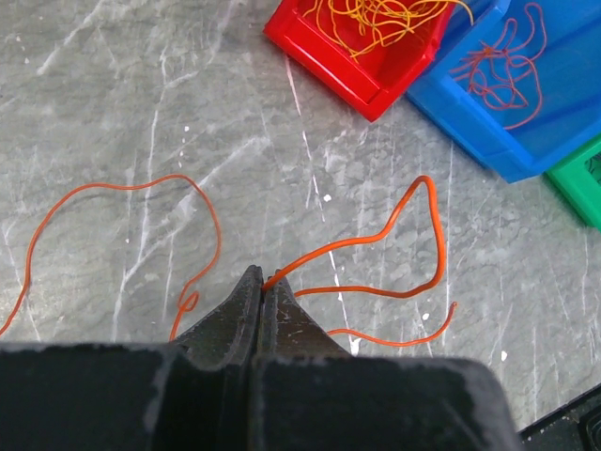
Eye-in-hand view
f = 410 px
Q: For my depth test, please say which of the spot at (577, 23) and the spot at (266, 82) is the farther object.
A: the spot at (577, 23)
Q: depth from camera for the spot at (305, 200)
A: around 340 mm
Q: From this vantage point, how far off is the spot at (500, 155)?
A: around 398 mm
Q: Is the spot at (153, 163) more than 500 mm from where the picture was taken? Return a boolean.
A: false
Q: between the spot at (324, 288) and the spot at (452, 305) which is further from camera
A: the spot at (452, 305)
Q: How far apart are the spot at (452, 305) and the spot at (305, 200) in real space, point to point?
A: around 178 mm
